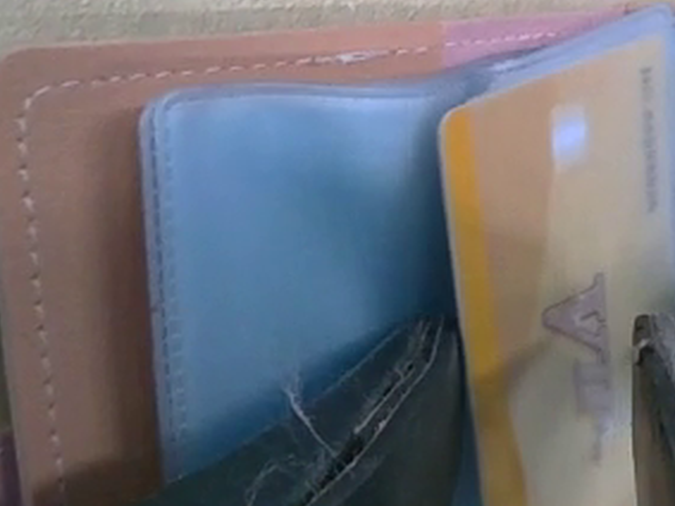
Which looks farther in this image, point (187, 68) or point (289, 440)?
point (187, 68)

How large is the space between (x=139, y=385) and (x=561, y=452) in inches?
2.69

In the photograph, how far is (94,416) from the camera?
0.129 m

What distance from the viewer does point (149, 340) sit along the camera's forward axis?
130 millimetres

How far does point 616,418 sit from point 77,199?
0.312 ft

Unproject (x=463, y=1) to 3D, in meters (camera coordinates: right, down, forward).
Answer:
(0.018, -0.036, 0.147)

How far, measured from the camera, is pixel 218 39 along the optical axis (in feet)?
0.406

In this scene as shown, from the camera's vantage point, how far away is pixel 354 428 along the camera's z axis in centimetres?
10.0

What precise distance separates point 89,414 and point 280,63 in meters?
0.046

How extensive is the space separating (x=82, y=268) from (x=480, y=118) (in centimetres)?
5.3

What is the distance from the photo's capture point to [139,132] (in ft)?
0.402

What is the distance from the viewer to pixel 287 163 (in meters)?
0.131

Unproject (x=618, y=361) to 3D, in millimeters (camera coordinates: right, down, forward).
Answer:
(47, 18, 168)

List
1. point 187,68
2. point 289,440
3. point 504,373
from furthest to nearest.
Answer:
1. point 504,373
2. point 187,68
3. point 289,440

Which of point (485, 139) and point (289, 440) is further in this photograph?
point (485, 139)

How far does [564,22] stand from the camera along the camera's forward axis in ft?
0.518

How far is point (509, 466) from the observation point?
0.510 feet

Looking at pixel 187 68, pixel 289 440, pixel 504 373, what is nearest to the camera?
pixel 289 440

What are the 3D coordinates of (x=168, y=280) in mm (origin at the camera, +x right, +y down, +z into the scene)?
(-18, 3, 127)

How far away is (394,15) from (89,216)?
0.048 metres

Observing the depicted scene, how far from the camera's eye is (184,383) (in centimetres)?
13.0

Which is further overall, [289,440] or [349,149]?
[349,149]

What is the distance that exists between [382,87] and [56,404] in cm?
5.3
